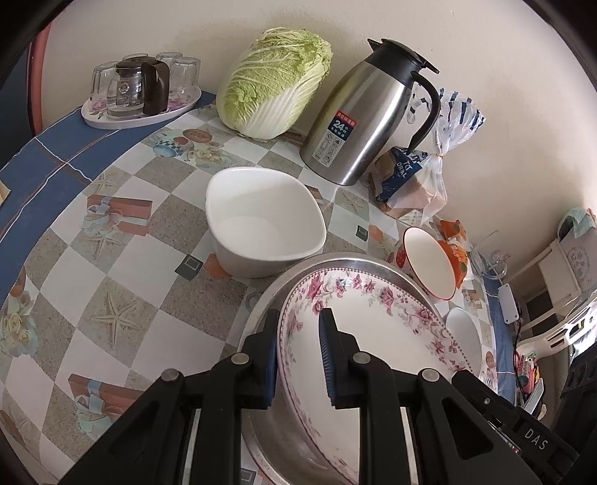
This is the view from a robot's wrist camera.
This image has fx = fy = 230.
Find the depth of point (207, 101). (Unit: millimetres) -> 388 mm.
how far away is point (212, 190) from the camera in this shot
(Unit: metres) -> 0.186 m.
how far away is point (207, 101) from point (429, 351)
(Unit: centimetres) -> 57.4 cm.
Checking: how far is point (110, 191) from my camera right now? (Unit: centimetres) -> 20.0 cm.
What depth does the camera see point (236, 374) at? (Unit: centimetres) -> 7.0 cm.
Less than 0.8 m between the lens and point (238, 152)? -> Yes.
